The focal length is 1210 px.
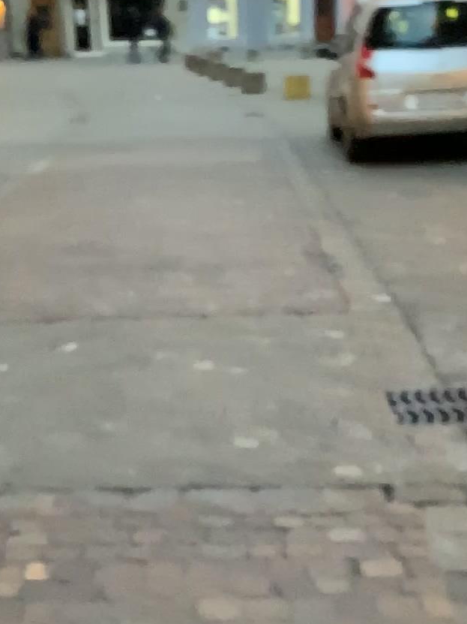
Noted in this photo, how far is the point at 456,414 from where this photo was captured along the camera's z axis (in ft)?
13.9

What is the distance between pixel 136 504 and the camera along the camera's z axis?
347cm

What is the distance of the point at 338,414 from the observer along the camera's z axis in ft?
14.0

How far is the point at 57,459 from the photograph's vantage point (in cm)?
389

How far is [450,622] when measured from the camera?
2.72 metres

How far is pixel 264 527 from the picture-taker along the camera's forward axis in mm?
3288

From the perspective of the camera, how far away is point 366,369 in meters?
4.81
